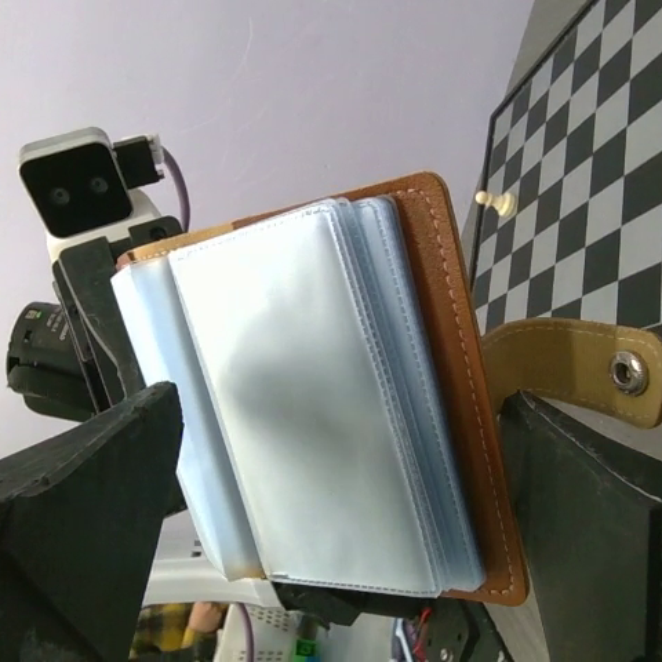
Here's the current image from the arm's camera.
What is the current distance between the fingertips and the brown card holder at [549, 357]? 52 mm
